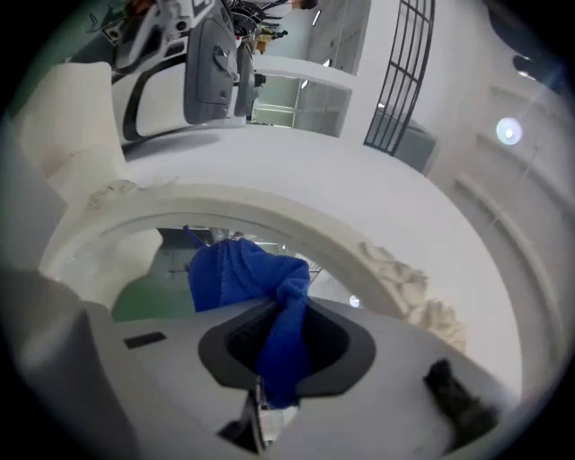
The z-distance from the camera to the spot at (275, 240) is 223 mm.
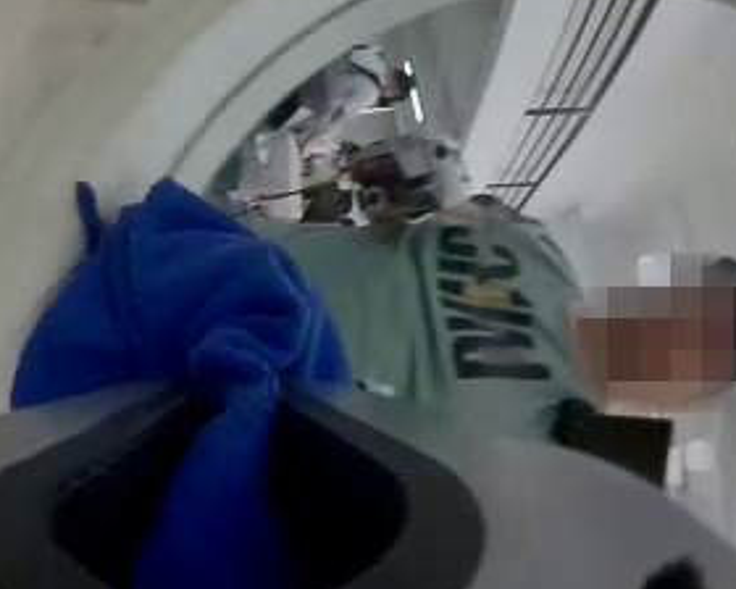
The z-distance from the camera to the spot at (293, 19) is 158 mm.
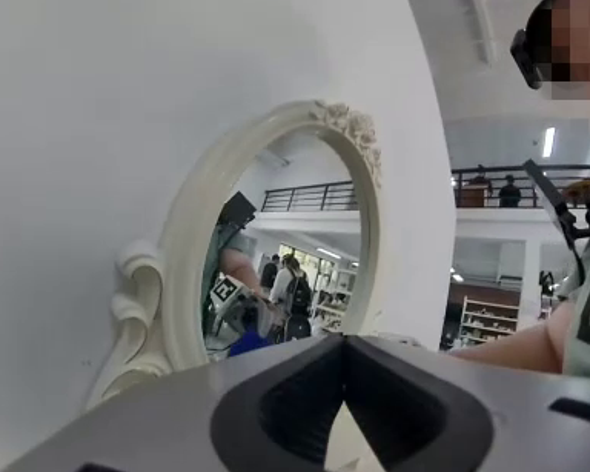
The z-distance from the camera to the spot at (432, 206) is 1078 mm.
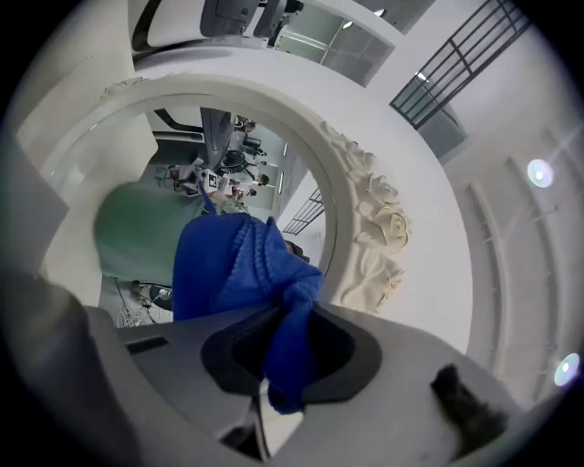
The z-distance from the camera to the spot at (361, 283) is 112 mm.
